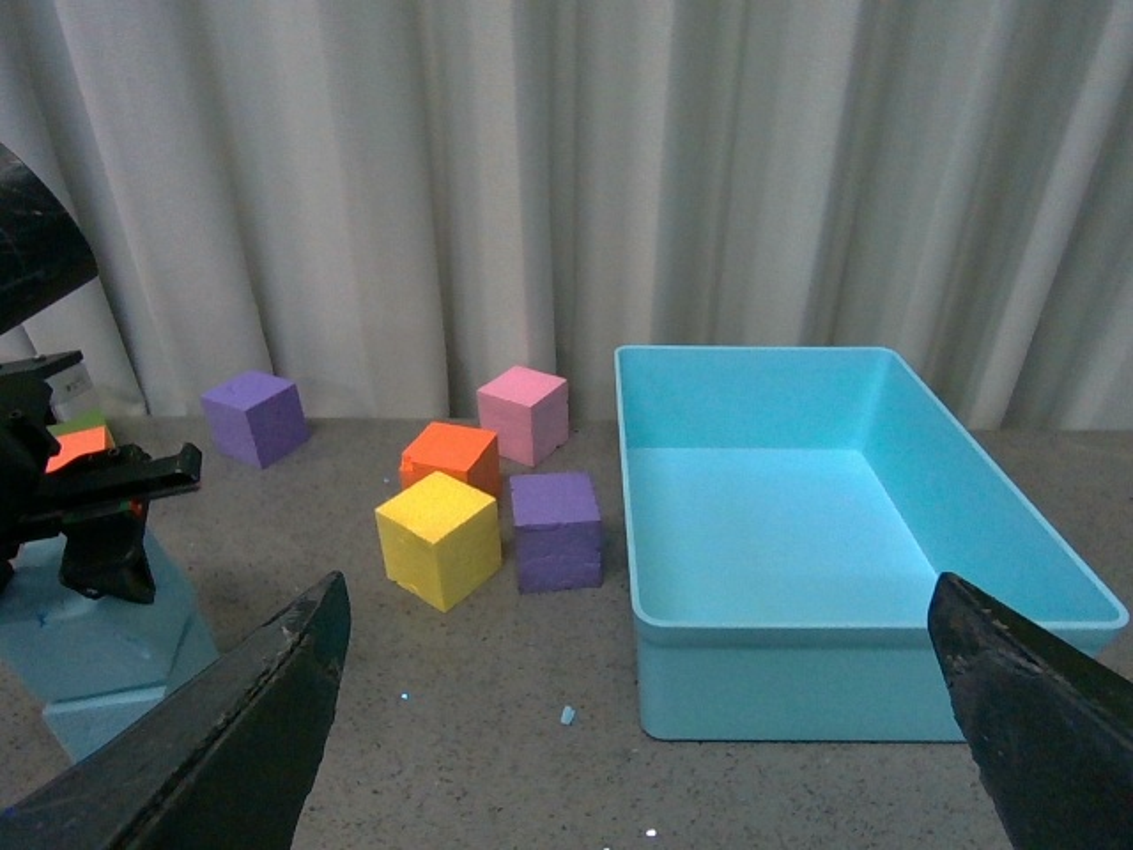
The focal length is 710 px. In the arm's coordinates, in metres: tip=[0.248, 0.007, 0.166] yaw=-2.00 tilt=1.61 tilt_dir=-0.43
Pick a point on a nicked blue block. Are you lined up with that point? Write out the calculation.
Nicked blue block: pixel (77, 647)
Going straight down, the gripper lands: below the image
Gap right in the image ≈ -0.230 m
Gap up in the image ≈ 0.152 m
Image right, in the arm's axes = (cos(yaw), sin(yaw)) = (cos(-2.00), sin(-2.00)) = (-0.416, -0.909)
Image up, in the arm's axes = (-sin(yaw), cos(yaw)) = (0.909, -0.416)
Move = gap right · image right + gap up · image up = -0.230 · (-0.416, -0.909) + 0.152 · (0.909, -0.416) = (0.234, 0.146) m
Target = tip + move = (0.248, 0.007) + (0.234, 0.146) = (0.482, 0.153) m
Distance to move = √(0.234² + 0.146²) = 0.276 m
Lined up (within 0.02 m)? 0.276 ≥ 0.02, so no
